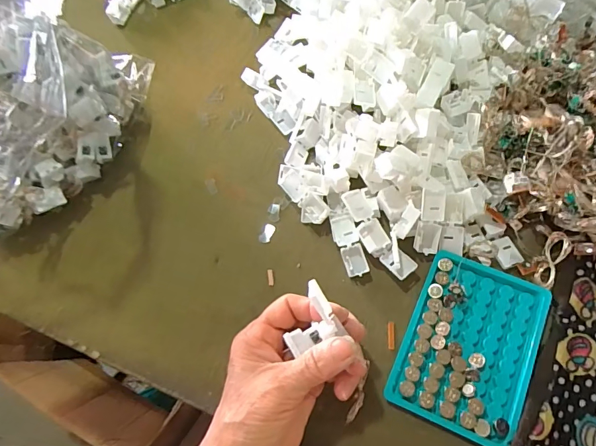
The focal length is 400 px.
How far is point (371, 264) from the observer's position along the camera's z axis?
1.112ft

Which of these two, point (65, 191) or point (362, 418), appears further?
point (65, 191)

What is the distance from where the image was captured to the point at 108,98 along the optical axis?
0.42 m

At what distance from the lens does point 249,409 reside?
9.53 inches

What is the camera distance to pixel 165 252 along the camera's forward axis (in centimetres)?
37.2

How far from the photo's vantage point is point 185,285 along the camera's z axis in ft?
1.16

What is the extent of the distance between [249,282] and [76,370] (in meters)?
0.66

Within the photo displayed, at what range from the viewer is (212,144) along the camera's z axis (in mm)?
420

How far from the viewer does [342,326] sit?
0.894 feet

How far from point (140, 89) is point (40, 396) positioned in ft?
2.01

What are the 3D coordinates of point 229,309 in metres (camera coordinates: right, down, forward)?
(-0.058, 0.074, 0.341)

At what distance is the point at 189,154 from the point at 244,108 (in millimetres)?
78

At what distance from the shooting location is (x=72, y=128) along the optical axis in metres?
0.37

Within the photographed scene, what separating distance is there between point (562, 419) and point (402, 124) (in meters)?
0.26

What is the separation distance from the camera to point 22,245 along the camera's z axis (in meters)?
0.38

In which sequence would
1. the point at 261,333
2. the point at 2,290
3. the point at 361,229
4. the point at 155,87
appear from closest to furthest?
the point at 261,333 → the point at 361,229 → the point at 2,290 → the point at 155,87

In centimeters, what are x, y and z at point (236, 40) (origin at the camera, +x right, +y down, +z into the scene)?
(-6.9, -20.9, 48.2)

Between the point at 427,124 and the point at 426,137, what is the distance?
0.48 inches

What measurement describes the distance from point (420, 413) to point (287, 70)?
34.8cm

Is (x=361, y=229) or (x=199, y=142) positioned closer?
(x=361, y=229)

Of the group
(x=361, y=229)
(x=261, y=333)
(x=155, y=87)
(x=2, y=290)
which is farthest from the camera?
(x=155, y=87)

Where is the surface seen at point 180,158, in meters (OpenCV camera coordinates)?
(-0.116, -0.063, 0.414)

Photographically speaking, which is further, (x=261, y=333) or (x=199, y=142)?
(x=199, y=142)
